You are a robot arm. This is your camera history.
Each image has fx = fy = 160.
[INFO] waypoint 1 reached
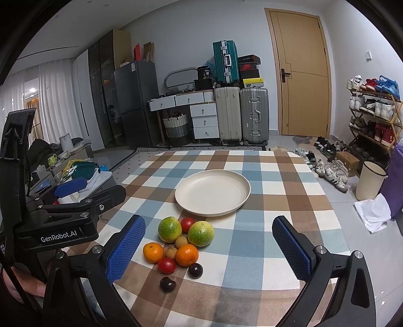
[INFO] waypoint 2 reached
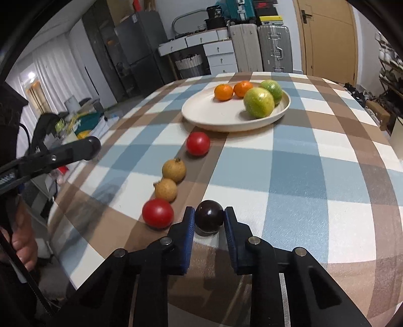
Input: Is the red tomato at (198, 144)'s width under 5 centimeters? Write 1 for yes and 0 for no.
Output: 1
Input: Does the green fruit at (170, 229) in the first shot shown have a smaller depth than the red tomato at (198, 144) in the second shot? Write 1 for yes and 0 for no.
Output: 0
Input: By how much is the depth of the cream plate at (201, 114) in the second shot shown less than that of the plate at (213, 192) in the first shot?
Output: 14.6 centimeters
